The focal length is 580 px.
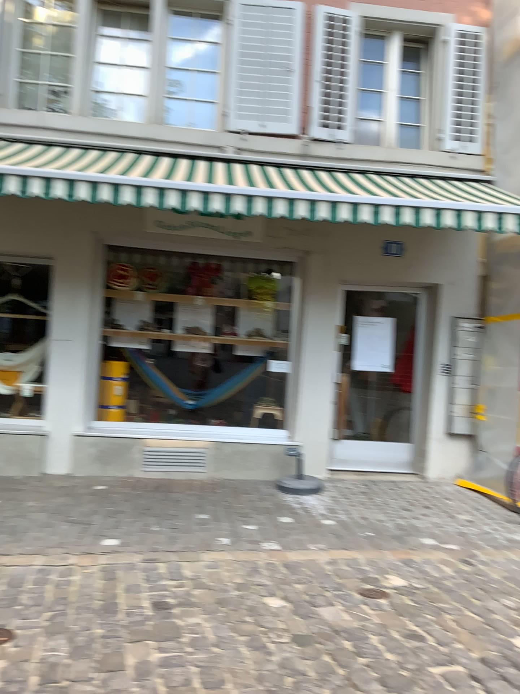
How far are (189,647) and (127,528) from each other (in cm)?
177

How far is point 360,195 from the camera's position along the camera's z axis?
15.6 ft

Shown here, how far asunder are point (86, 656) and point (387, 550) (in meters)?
2.22

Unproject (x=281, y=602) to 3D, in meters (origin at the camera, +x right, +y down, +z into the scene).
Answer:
(0.12, 1.43, 3.16)

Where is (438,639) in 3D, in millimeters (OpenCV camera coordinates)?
(878, 1465, 2822)

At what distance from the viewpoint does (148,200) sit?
4.48 meters

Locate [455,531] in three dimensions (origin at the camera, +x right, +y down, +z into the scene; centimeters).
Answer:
(152, 149, 449)

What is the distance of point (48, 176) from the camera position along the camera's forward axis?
14.5ft

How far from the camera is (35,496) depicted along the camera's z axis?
495cm

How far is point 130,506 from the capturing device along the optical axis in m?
4.82

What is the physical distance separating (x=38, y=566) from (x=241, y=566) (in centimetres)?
125

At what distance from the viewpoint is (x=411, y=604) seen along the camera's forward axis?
10.5 feet

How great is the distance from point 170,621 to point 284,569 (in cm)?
94

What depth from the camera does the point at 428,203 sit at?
186 inches

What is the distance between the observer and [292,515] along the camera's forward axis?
4.80 m

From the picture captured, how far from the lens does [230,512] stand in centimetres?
481

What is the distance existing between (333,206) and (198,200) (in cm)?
107
